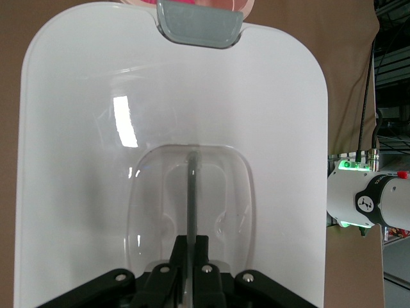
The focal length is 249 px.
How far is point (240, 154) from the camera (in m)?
0.20
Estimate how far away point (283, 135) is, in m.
0.20
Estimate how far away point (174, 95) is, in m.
0.18
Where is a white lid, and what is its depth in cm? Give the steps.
Location: (77, 161)
Edges: (17, 154), (326, 161)
Span in the image = √((326 - 17)² + (161 - 154)²) = 309 px
Actual span ≈ 22.3 cm
Depth = focal length · actual span / span in the image = 249 · 22.3 / 309 = 18.0 cm
